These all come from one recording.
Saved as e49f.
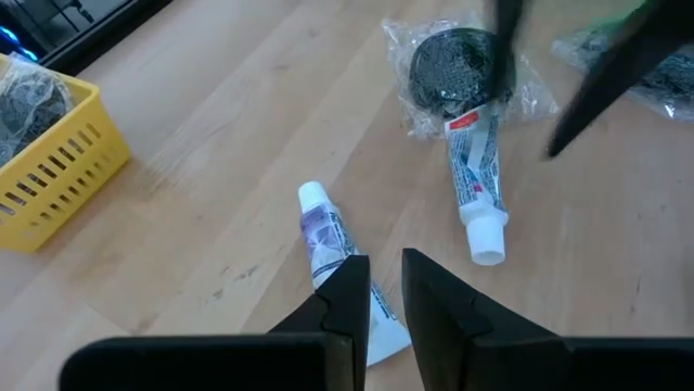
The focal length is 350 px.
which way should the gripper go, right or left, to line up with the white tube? right
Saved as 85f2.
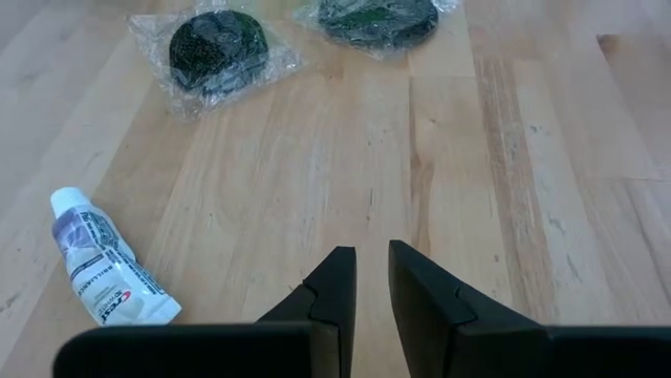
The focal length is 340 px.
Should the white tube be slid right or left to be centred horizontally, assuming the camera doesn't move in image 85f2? right
